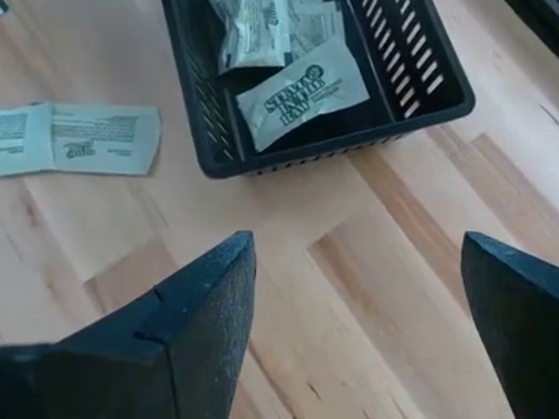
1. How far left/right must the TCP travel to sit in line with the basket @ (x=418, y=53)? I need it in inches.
1.3 inches to the right, more or less.
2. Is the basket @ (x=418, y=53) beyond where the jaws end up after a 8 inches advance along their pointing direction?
no
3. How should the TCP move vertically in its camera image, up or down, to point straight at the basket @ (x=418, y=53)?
Up from the camera's view.
